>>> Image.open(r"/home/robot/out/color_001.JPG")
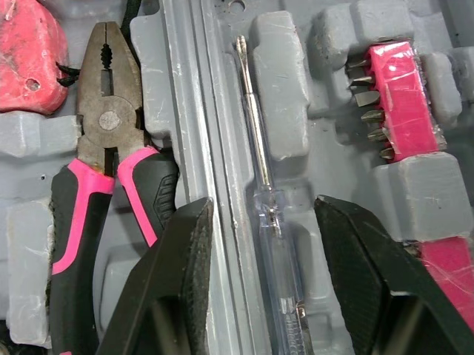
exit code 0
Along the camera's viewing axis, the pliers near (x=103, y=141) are 11.2 centimeters out.
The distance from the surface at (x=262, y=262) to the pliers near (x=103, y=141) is 7.6 centimeters.
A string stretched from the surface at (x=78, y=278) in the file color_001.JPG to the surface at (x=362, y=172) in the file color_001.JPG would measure 11.4 centimeters.
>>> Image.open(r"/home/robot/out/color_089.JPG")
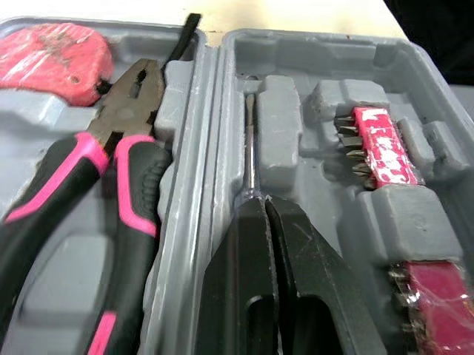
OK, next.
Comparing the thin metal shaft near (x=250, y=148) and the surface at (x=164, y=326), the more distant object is the thin metal shaft near (x=250, y=148).
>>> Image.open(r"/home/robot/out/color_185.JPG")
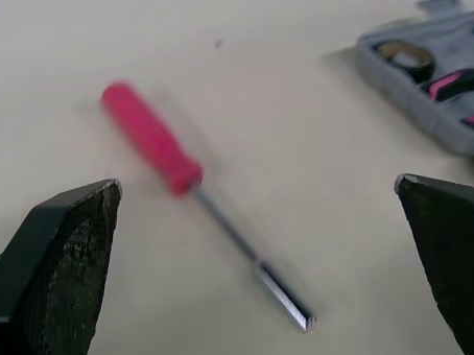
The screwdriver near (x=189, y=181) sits 20.5 centimeters from the camera.
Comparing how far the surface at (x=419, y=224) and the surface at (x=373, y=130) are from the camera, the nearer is the surface at (x=419, y=224).
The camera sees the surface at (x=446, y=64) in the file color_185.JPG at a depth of 28.0 centimeters.
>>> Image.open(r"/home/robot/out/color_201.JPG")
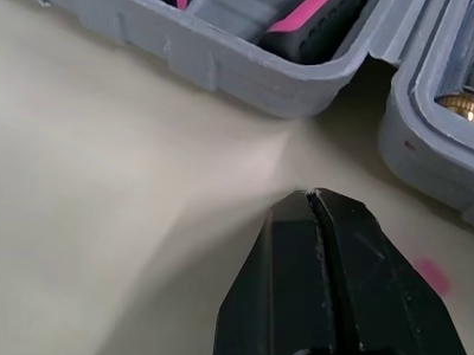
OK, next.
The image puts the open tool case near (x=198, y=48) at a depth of 9.7 centimeters.
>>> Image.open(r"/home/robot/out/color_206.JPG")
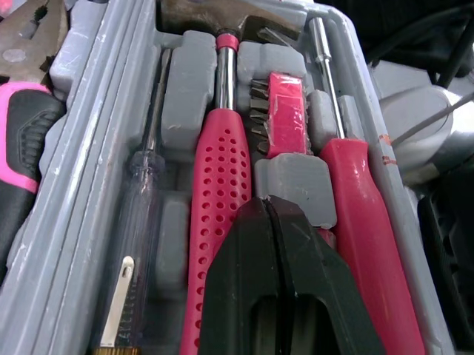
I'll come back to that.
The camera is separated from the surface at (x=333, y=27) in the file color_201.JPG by 10.6 centimeters.
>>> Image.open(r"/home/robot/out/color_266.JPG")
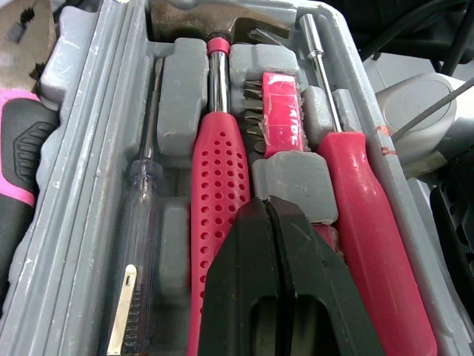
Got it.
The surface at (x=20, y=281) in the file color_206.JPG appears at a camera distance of 7.5 centimeters.
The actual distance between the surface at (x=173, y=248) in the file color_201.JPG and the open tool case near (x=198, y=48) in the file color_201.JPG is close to 4.2 centimeters.
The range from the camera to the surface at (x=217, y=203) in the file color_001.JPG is 10.6 centimeters.
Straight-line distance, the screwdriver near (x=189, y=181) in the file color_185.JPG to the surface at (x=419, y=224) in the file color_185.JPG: 12.8 centimeters.
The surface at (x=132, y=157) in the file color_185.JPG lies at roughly 21.8 centimeters from the camera.
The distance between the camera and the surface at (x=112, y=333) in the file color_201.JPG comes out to 8.6 centimeters.
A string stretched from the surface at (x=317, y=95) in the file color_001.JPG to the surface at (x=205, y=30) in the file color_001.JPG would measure 5.3 centimeters.
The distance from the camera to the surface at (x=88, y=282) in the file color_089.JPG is 9.3 centimeters.
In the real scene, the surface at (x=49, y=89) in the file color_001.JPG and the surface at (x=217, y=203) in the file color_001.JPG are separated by 8.4 centimeters, point to point.
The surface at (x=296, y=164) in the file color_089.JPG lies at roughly 11.8 centimeters from the camera.
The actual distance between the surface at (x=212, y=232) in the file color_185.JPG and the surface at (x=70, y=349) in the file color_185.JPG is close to 12.0 centimeters.
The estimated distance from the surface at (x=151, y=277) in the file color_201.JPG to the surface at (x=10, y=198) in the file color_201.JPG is 3.4 centimeters.
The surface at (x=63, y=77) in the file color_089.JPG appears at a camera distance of 14.0 centimeters.
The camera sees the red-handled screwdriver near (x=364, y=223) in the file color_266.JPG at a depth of 10.7 centimeters.
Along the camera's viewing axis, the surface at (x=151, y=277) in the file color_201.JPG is 9.2 centimeters out.
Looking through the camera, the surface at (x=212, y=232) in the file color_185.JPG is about 19.0 centimeters away.
